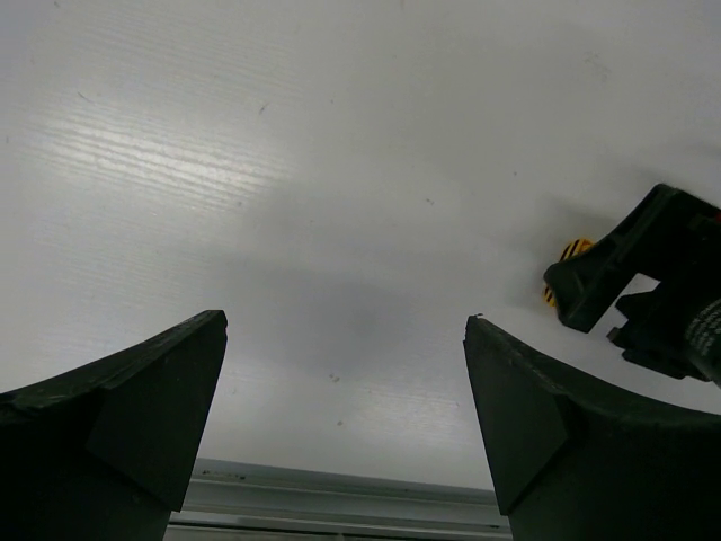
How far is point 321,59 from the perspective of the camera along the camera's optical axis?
0.32 meters

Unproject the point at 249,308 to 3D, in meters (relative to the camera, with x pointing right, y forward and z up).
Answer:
(-0.084, 0.337, -0.026)

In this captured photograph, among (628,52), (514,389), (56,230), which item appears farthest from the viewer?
(628,52)

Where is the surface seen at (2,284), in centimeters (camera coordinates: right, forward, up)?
(-24.5, 30.0, -0.7)

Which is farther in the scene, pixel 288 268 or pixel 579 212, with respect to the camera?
pixel 579 212

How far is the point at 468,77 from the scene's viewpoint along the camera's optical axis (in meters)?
0.34

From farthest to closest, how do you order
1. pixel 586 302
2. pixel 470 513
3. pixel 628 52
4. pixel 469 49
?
pixel 470 513, pixel 628 52, pixel 469 49, pixel 586 302

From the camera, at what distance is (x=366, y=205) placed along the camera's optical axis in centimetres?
34.3

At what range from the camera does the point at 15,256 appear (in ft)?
0.98

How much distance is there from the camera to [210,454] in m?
0.35

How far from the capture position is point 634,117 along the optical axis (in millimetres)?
380

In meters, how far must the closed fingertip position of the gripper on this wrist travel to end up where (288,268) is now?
0.20

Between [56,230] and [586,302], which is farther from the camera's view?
[56,230]

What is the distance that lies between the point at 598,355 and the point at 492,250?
151 millimetres

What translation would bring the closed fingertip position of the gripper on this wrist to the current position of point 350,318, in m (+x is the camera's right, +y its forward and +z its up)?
(-0.002, 0.205, -0.018)

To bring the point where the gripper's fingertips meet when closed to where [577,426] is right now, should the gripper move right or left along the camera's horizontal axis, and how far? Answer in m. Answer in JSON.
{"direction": "right", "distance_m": 0.042}

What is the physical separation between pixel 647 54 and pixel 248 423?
0.45m

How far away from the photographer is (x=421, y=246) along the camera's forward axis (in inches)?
14.07

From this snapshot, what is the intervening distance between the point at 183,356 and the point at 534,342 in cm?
34.5

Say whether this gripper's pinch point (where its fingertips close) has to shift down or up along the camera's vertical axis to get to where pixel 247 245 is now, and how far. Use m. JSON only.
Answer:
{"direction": "up", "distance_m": 0.039}

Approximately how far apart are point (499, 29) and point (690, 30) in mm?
180

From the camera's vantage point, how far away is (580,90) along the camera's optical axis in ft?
1.20

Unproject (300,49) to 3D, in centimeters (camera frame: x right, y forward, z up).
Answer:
(-4.3, 31.6, 16.2)

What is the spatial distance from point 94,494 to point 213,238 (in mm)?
261

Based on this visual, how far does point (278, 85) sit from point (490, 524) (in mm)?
433

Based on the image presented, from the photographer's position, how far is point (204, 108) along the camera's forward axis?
0.31 meters

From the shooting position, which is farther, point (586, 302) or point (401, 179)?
point (401, 179)
